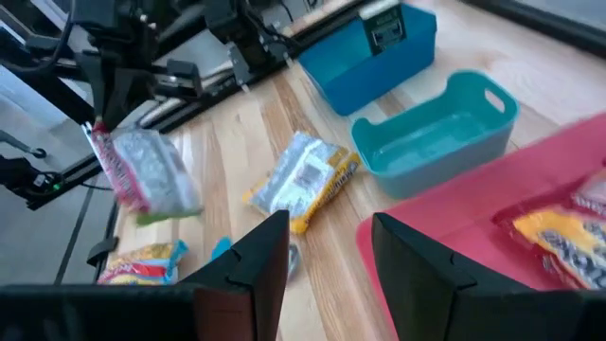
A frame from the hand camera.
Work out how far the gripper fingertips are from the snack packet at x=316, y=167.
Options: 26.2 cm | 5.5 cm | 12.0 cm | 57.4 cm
26.2 cm
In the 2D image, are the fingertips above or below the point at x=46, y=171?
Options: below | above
below
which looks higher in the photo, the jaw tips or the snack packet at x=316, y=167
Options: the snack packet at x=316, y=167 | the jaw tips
the snack packet at x=316, y=167
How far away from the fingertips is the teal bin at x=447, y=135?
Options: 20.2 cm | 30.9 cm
30.9 cm
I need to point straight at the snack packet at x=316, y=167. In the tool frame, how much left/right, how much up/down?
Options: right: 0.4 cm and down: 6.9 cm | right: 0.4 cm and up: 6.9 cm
right: 0.4 cm and down: 6.9 cm
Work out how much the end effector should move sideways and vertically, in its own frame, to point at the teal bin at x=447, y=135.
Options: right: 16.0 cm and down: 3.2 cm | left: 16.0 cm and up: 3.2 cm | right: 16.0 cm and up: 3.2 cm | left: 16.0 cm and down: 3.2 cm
right: 16.0 cm and down: 3.2 cm
